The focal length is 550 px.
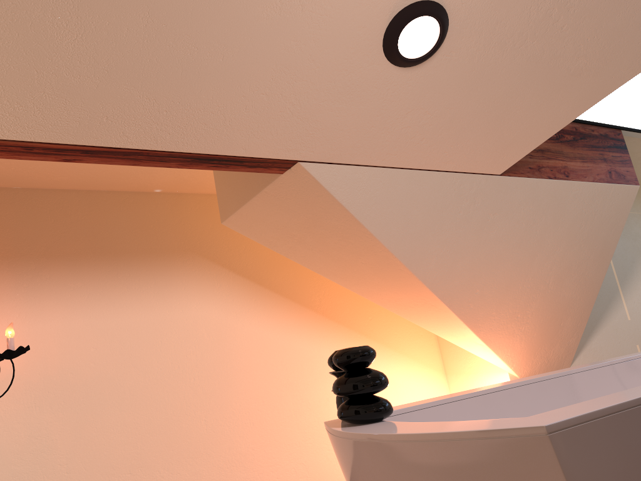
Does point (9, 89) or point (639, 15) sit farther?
point (639, 15)

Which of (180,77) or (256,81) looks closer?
(180,77)

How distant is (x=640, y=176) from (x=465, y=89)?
3.17 meters

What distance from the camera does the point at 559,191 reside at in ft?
9.44

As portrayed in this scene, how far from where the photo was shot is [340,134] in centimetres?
202

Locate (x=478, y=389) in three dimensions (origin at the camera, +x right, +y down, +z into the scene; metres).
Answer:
(0.56, 0.45, 1.97)

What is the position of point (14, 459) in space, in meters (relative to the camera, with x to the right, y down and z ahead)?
(-1.37, 0.88, 2.48)

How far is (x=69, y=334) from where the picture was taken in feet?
8.90

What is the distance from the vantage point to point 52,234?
9.19ft

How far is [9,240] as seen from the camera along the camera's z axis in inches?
106

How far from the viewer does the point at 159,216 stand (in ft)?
10.2

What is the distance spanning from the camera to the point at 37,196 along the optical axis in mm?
2820

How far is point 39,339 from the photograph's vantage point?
2.64 m

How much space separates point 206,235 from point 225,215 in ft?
2.08

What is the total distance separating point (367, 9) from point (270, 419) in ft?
7.33

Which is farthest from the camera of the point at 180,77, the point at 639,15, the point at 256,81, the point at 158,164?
the point at 639,15

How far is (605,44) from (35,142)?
6.98 ft

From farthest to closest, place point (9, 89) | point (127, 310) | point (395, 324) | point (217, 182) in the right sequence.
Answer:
point (395, 324) > point (127, 310) > point (217, 182) > point (9, 89)

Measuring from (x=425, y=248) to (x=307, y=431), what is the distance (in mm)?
1370

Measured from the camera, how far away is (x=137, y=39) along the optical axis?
4.90 ft

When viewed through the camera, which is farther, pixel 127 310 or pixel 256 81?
pixel 127 310

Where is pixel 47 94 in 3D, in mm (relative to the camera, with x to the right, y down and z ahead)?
(-737, -454, 1497)

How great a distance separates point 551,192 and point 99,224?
2.36m
